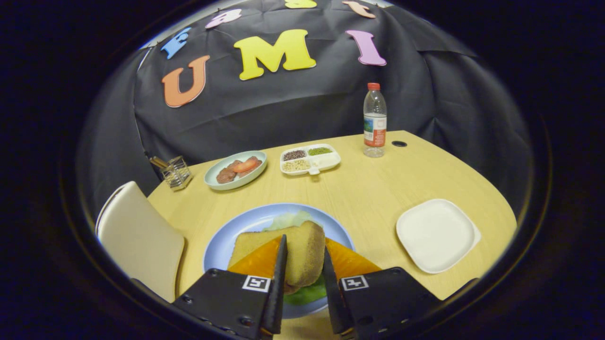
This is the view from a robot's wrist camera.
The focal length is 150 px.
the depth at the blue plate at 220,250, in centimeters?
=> 16.9 cm
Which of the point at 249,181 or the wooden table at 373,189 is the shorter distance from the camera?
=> the wooden table at 373,189
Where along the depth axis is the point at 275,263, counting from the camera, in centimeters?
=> 9.0 cm
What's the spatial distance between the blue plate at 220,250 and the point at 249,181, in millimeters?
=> 224 mm
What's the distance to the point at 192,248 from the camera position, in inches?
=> 7.2 in
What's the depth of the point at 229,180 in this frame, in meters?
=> 0.380 m
